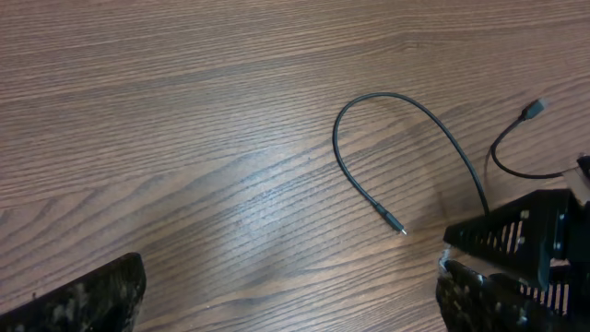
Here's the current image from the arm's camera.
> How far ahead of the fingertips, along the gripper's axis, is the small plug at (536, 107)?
30.1 cm
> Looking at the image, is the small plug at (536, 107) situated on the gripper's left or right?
right
